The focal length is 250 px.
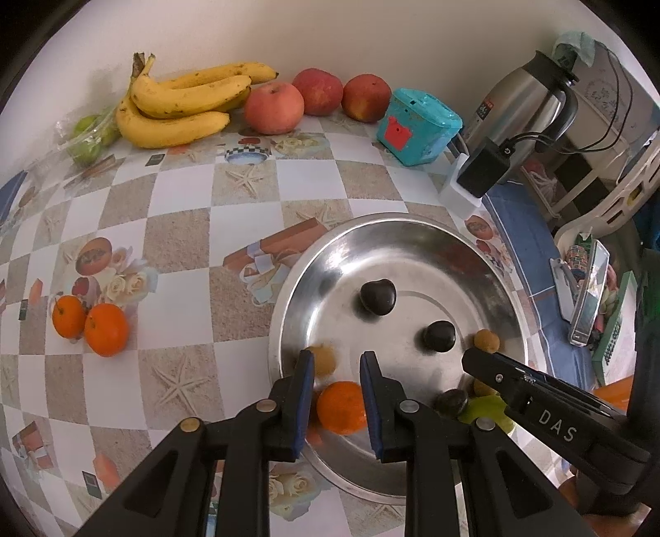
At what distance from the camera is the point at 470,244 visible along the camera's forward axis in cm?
22.2

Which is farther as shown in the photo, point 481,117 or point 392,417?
point 481,117

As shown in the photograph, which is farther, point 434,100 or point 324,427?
point 434,100

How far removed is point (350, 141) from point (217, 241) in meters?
0.215

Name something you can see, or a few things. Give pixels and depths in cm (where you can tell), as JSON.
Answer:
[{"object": "steel bowl", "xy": [413, 231], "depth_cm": 21.8}, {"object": "small brown fruit", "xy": [324, 359], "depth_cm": 17.6}, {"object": "teal box", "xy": [417, 128], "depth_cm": 24.4}, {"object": "kettle", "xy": [524, 95]}, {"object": "charger block", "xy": [483, 167], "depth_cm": 22.8}]

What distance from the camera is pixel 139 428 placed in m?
0.128

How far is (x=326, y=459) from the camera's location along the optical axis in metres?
0.132

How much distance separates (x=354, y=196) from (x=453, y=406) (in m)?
0.217

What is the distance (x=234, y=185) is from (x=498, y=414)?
313mm

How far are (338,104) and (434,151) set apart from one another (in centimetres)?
15.0

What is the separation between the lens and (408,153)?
27.9 centimetres

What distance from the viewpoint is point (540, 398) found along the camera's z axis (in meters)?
0.078

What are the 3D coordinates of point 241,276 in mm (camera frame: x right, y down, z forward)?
(-74, -11, 192)

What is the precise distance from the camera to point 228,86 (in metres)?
0.203

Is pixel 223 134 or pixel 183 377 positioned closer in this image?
pixel 183 377

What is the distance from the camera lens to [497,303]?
220 mm

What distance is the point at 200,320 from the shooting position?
0.172 metres

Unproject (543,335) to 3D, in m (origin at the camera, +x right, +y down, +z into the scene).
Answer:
(0.283, 0.061, 0.252)
